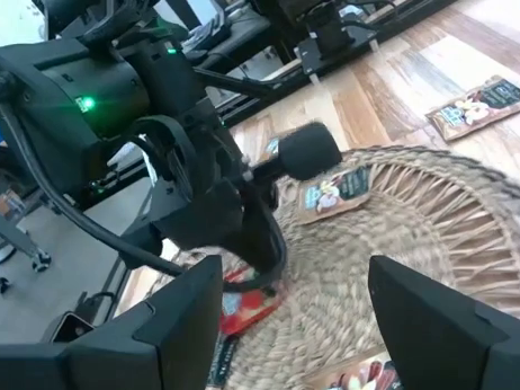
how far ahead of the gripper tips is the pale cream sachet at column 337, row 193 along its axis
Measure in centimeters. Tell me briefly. 24.6 cm or so.
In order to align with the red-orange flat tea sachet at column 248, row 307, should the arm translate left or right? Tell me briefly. My answer: left.
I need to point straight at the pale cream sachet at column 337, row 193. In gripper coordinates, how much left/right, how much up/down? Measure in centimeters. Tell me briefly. Go 6.4 cm right and 6.0 cm down.
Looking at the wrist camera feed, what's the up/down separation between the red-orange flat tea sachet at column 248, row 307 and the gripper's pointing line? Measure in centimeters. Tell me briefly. A correction of 13.1 cm down.
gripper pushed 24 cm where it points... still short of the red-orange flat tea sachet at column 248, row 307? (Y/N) N
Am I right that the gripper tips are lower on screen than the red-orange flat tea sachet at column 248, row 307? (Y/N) N.
